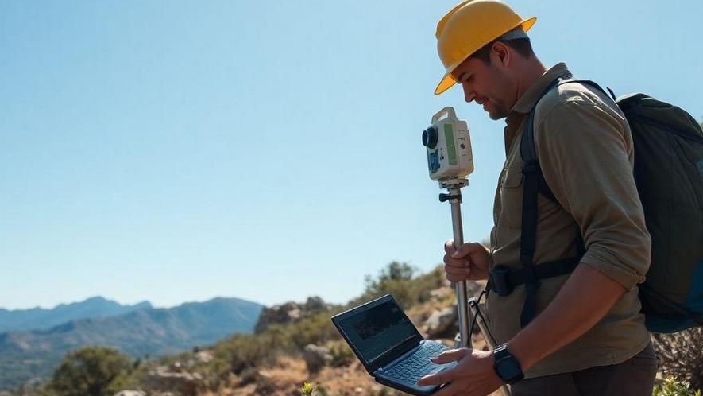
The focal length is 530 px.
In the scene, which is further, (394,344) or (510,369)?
(394,344)

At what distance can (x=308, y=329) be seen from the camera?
13816 mm

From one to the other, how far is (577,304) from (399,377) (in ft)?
1.69

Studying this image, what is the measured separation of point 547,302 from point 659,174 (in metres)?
0.46

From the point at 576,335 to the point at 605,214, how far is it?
11.3 inches

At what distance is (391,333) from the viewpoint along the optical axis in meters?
1.72

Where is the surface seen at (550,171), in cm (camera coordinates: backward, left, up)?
(-141, -52, 7)

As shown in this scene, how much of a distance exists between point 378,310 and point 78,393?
14.6m

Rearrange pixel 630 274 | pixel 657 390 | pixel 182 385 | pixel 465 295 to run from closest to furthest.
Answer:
pixel 630 274, pixel 465 295, pixel 657 390, pixel 182 385

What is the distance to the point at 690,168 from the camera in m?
1.49

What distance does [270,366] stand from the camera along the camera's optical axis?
426 inches

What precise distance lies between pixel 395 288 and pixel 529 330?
15490mm

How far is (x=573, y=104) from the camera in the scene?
136 centimetres

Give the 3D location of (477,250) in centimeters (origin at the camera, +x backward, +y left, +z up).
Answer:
(-195, -45, -19)

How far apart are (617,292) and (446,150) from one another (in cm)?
79

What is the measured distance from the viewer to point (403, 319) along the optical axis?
1.80 meters

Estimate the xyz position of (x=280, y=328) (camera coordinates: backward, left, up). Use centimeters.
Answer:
(-1617, 217, -399)

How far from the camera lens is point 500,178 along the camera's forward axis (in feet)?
5.48

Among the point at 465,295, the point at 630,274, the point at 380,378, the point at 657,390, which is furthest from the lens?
the point at 657,390

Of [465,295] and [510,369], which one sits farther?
[465,295]

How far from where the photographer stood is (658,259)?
4.70 ft

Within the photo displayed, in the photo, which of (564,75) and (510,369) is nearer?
(510,369)

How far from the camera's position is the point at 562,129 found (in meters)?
1.35
